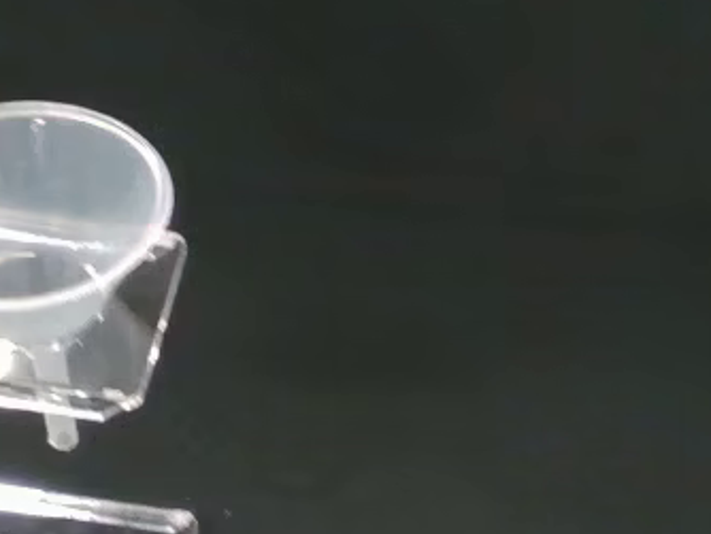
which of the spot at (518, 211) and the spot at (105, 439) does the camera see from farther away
the spot at (518, 211)
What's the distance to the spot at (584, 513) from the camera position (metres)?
around 0.580 m
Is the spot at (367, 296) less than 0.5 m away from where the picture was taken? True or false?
false
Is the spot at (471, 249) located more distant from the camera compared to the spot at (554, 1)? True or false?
false
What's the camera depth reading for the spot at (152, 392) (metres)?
around 0.611 m
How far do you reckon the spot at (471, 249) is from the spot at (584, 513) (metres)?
around 0.174 m
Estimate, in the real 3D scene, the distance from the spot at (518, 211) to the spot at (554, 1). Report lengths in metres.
around 0.218 m
